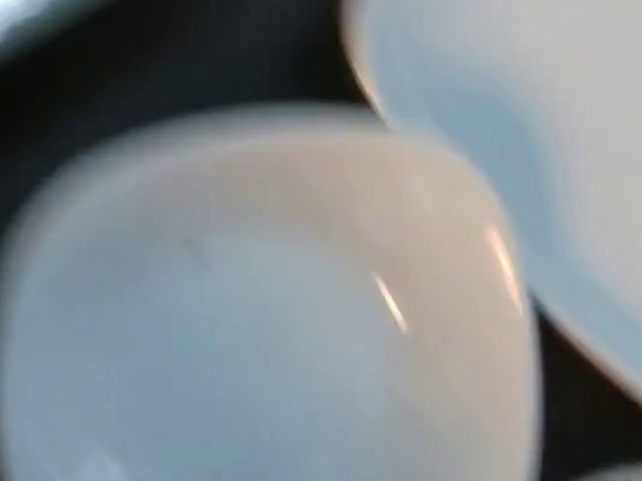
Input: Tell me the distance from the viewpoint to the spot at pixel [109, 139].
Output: It's roughly 25.3 cm from the lens.
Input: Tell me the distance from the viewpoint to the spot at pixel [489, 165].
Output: It's roughly 27.7 cm from the lens.
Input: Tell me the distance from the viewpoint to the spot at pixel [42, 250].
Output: It's roughly 22.6 cm from the lens.
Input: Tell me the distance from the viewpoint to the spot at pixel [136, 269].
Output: It's roughly 25.0 cm from the lens.
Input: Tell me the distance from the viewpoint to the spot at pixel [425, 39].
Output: It's roughly 26.8 cm from the lens.
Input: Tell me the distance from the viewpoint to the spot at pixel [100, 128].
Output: It's roughly 25.3 cm from the lens.
